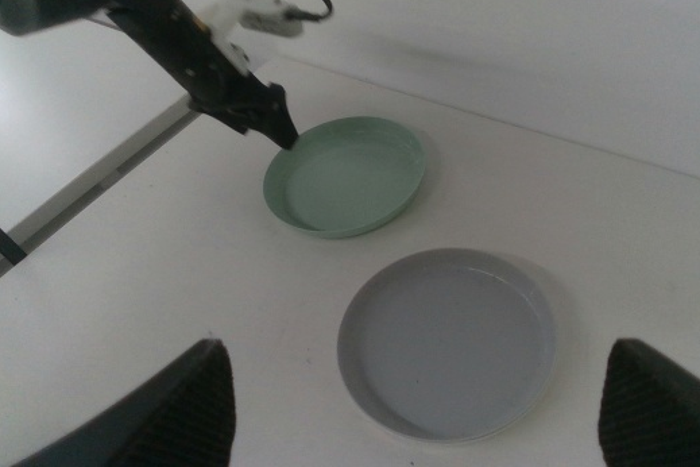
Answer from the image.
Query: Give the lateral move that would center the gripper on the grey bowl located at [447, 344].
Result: 5 centimetres to the right
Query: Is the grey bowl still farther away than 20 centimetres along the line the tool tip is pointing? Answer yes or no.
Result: yes
